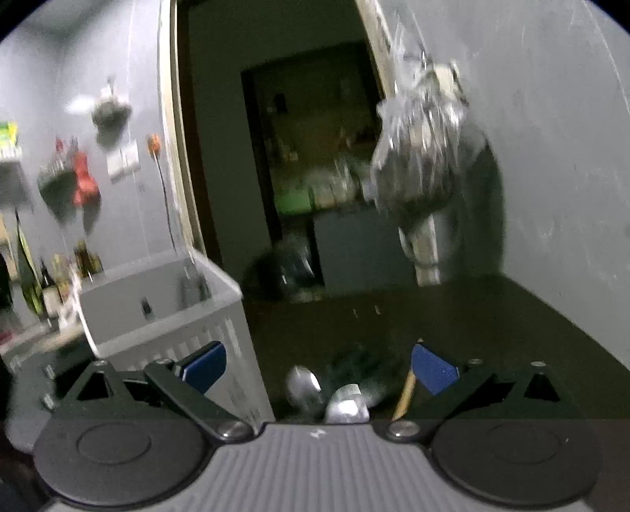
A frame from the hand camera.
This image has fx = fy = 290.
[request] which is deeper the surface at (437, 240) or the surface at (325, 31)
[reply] The surface at (325, 31)
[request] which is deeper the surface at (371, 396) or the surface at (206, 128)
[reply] The surface at (206, 128)
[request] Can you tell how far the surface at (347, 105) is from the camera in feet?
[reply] ~6.1 feet
